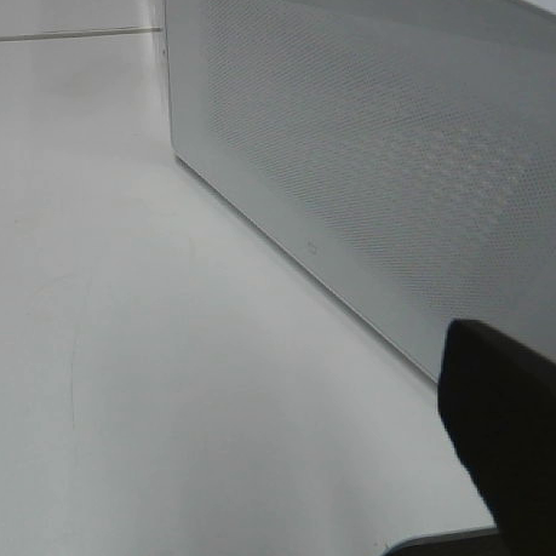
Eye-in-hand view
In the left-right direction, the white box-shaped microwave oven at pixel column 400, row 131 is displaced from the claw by 10cm to the right.
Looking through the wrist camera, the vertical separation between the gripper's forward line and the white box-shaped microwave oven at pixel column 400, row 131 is 2cm up.
